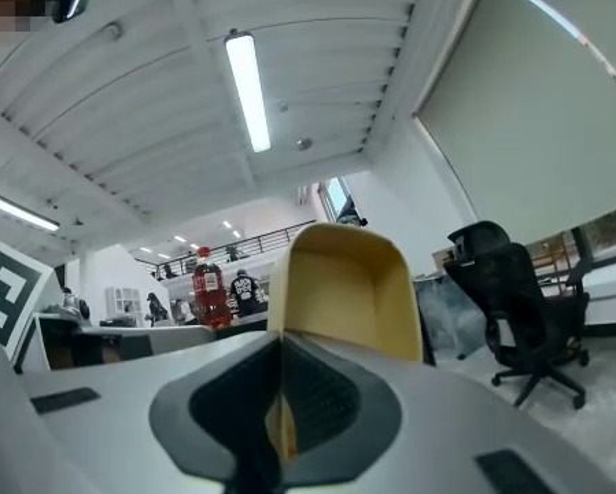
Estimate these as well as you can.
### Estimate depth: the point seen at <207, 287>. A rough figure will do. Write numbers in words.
Thirty-five centimetres.

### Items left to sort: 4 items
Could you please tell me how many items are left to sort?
4 items.

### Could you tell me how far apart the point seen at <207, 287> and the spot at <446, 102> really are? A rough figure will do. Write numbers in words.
Two hundred fifty centimetres.

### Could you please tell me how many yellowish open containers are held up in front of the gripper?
Just one.

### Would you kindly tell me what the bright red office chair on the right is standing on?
The office chair on the right is actually black, and it stands on a light grey floor.

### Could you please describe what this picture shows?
A gripper is at a yellowish open container on a pale tabletop, in a bright, white-walled indoor space with furniture and people in the background.

